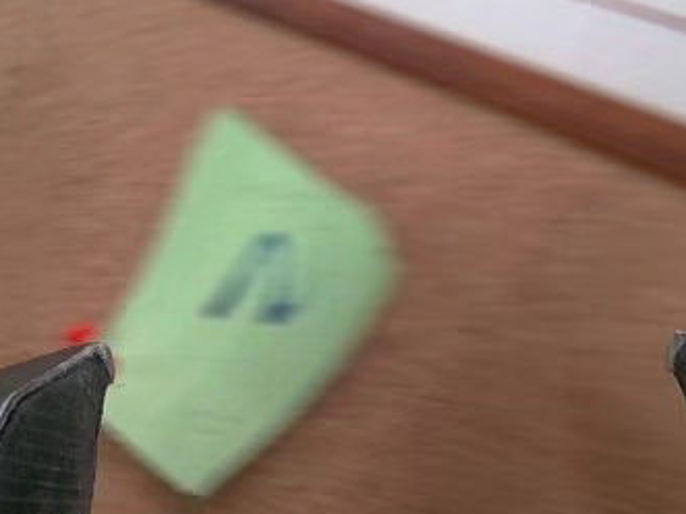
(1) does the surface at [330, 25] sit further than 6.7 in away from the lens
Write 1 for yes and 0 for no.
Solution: 1
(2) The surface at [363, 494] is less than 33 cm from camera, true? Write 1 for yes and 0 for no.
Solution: 1
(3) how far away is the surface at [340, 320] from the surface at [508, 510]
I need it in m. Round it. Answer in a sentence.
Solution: The surface at [340, 320] lies at a distance from the surface at [508, 510] of about 0.05 m.
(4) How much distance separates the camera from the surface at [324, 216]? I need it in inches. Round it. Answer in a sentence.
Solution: From the viewpoint of this photo, the surface at [324, 216] is 8 in away.
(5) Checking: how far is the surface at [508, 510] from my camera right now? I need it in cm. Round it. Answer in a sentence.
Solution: Along the camera's viewing axis, the surface at [508, 510] is 14 cm out.
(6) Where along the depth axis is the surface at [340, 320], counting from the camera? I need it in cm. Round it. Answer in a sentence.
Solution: Looking through the camera, the surface at [340, 320] is about 17 cm away.
